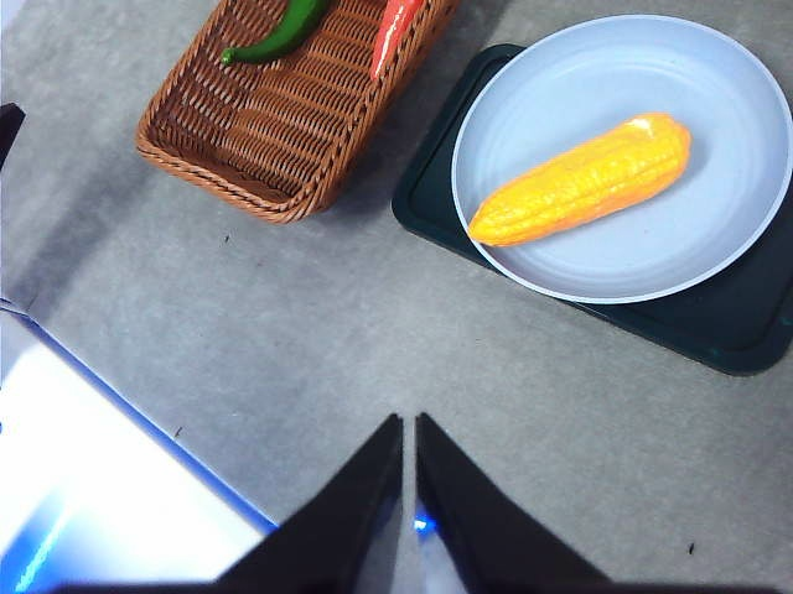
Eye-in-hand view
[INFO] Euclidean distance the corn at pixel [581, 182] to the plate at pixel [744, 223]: 9 centimetres
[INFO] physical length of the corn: 13 centimetres
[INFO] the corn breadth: 4 centimetres
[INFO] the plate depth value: 32 centimetres
